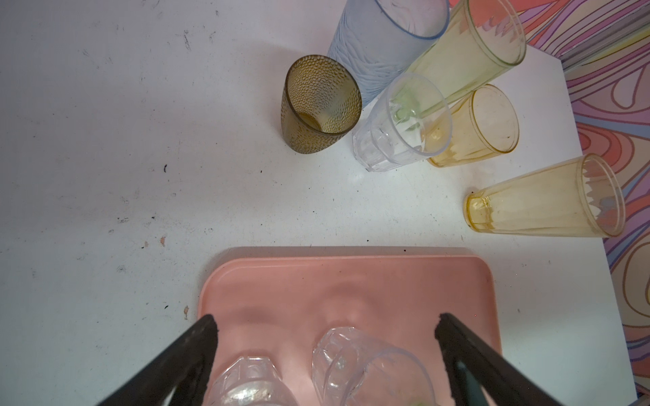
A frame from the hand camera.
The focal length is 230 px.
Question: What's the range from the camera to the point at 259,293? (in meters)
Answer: About 0.227 m

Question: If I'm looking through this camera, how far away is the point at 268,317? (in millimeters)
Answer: About 226 mm

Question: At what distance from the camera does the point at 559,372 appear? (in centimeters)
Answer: About 36.8 cm

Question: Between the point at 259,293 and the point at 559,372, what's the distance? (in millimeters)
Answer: About 498 mm

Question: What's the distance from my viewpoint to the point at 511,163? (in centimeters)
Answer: About 42.0 cm

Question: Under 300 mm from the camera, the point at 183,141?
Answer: Yes

